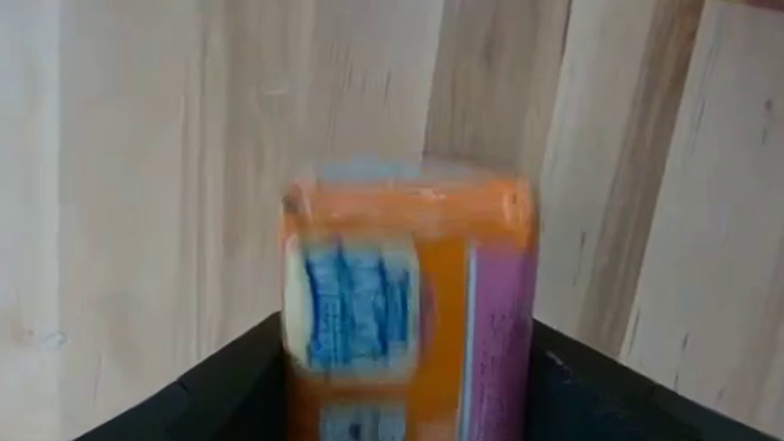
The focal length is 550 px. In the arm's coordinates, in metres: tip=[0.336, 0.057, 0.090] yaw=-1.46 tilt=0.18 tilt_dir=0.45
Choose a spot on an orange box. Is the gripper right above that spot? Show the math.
Orange box: at (409, 239)
Where the gripper would land: (405, 339)
Gap right in the image ~ 0.000 m
Gap up in the image ~ 0.025 m
Image right, in the arm's axes = (cos(yaw), sin(yaw)) = (cos(-1.46), sin(-1.46)) = (0.111, -0.994)
Image up, in the arm's axes = (-sin(yaw), cos(yaw)) = (0.994, 0.111)
Move = gap right * image right + gap up * image up = 0.000 * (0.111, -0.994) + 0.025 * (0.994, 0.111) = (0.025, 0.003) m
Target = tip + move = (0.336, 0.057) + (0.025, 0.003) = (0.361, 0.060) m
Distance to move = sqrt(0.025**2 + 0.003**2) = 0.025 m
Lined up (within 0.02 m)? 0.025 >= 0.02, so no
